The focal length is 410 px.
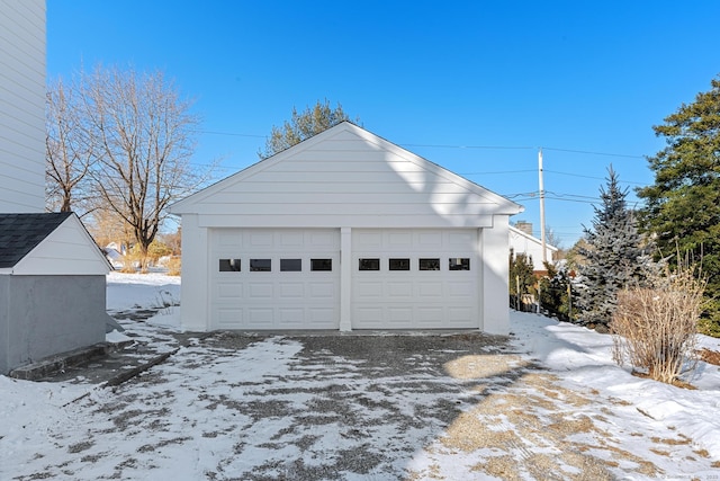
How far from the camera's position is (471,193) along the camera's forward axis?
8.89 m

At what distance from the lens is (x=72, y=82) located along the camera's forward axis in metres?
21.0

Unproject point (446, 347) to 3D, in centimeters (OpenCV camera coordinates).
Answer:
(156, 194, 750)

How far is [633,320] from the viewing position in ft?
19.0

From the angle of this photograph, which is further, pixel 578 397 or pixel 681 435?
pixel 578 397

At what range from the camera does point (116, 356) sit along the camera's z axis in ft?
20.6

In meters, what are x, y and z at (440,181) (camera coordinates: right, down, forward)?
(1.73, -1.26, 8.89)

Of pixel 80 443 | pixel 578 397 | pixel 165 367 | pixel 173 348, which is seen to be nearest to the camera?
pixel 80 443

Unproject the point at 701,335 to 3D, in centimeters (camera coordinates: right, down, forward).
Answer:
(860, 238, 1039)

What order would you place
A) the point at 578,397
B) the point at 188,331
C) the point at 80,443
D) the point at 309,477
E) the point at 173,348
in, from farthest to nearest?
the point at 188,331 → the point at 173,348 → the point at 578,397 → the point at 80,443 → the point at 309,477

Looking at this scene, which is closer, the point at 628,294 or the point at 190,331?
the point at 628,294

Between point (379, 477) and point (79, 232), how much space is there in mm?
5643

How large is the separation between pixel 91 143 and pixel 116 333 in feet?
59.2

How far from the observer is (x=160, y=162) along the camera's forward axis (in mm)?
22969

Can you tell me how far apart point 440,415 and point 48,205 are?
23.3 meters

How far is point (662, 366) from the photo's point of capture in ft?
17.5

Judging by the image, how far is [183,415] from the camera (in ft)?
13.4

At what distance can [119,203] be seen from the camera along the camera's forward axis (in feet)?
73.8

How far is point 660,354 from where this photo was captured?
5.35 m

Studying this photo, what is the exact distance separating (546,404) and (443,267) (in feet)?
15.3

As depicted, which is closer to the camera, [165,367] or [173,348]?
[165,367]

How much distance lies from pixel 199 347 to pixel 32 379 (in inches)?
108

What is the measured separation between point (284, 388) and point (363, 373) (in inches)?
47.8
